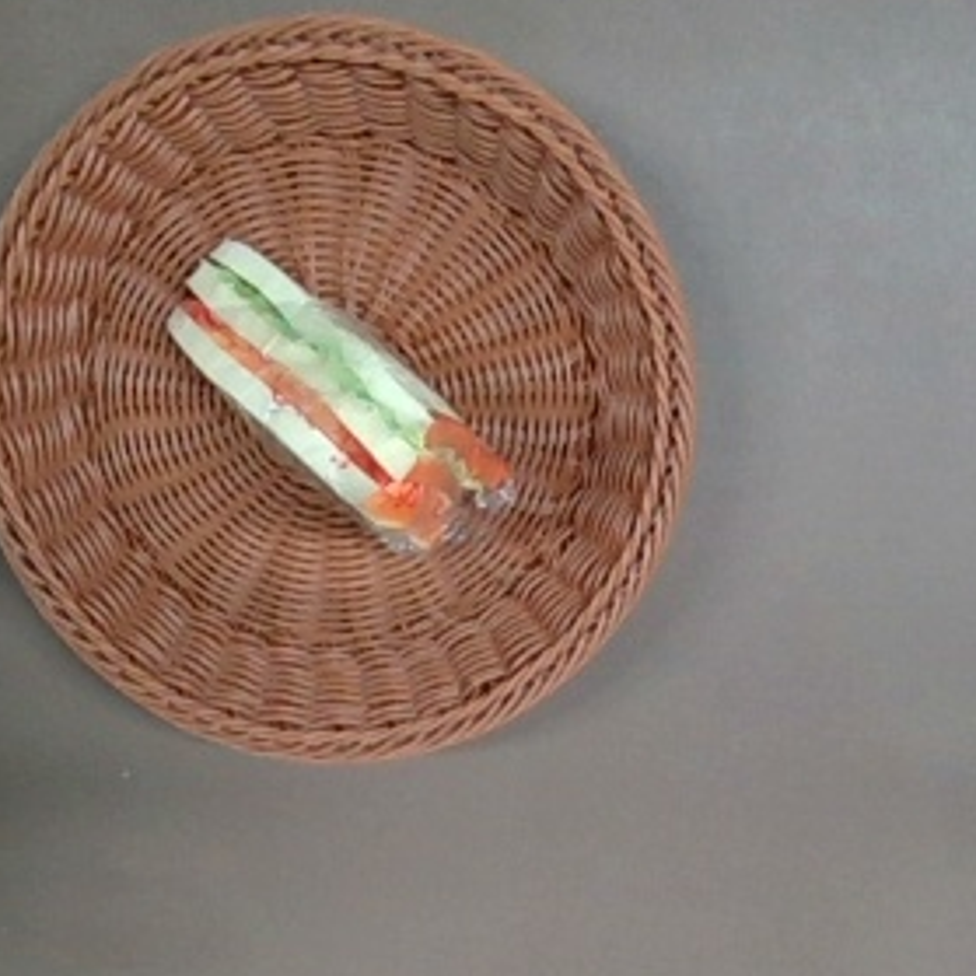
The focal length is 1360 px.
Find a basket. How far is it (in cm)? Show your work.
Location: (376, 152)
Edges: (328, 19), (328, 757)
Apparent size = 757 - 19 = 738 px
Physical size ~ 29.2 cm
Distance = focal length * physical size / apparent size = 1360 * 29.2 / 738 = 53.8 cm
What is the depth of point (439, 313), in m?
0.574
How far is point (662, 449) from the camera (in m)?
0.550
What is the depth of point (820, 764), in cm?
64.7
